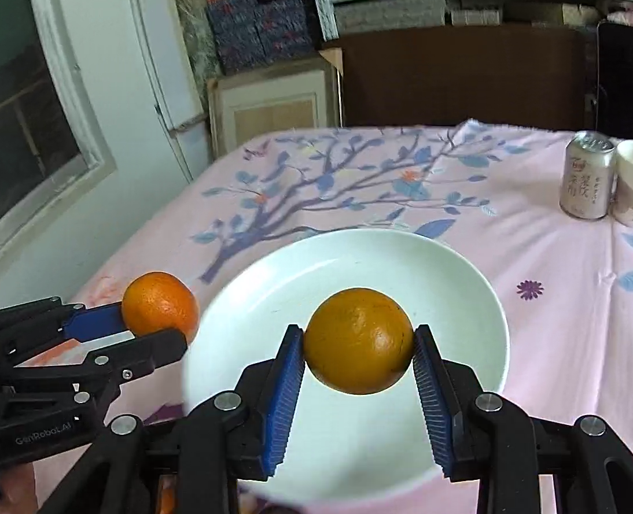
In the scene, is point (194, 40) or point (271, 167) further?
point (194, 40)

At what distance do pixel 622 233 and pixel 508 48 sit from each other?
852 mm

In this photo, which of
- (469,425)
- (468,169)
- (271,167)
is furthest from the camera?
(271,167)

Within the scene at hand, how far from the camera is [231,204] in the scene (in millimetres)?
546

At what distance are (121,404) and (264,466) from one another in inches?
12.56

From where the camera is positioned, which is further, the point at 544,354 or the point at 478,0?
the point at 478,0

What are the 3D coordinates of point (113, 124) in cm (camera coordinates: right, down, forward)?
(-82.1, -50.8, 117.6)

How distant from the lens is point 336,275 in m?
0.347

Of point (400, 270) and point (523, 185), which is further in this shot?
point (523, 185)

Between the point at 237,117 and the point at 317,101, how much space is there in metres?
0.398

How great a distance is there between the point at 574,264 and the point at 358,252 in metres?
0.221

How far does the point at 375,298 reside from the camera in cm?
11.6

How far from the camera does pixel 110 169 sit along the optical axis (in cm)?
122.8

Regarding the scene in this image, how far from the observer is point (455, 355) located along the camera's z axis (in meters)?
0.246

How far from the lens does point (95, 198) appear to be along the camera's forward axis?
1.178 metres

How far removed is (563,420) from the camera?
185 mm

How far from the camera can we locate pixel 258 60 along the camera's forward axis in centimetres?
138.1

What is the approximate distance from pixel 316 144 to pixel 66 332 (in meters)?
0.554

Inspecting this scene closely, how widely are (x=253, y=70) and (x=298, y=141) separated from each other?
0.868 m

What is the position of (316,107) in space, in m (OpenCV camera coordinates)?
(-0.009, -0.542, 1.218)

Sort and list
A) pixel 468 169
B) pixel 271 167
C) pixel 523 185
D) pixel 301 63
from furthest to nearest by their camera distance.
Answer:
pixel 301 63, pixel 271 167, pixel 468 169, pixel 523 185

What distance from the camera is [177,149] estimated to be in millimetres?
1462

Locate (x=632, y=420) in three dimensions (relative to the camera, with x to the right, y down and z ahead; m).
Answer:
(0.215, 0.120, 0.155)
